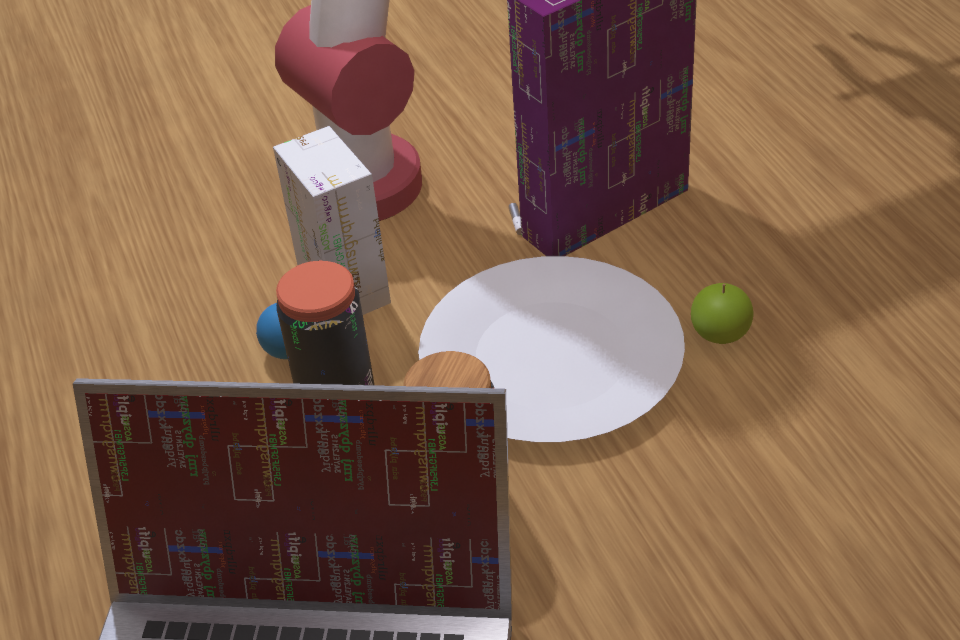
the box at 333,211 distance from the spot at pixel 416,582 (m) = 0.38
far object the box at 333,211 vs the spot at pixel 416,582 = box at 333,211
measured depth of the jar at 323,325 (m) = 1.21
depth of the spot at pixel 173,484 (m) = 1.11
the battery at 515,217 depth estimate (m) = 1.50
